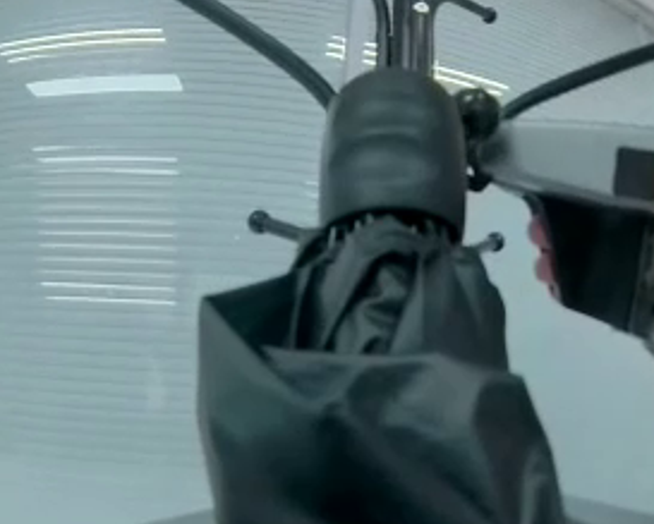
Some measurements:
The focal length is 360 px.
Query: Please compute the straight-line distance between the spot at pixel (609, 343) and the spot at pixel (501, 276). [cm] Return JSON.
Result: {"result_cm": 38.7}
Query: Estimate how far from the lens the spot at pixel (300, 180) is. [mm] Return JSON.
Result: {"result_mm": 708}
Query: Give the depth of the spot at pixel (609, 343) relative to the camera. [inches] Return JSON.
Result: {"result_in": 30.0}
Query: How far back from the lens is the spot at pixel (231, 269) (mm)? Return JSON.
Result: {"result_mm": 671}
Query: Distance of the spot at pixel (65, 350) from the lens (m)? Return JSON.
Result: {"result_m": 0.614}
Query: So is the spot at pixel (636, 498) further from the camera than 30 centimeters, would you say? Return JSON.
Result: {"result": true}
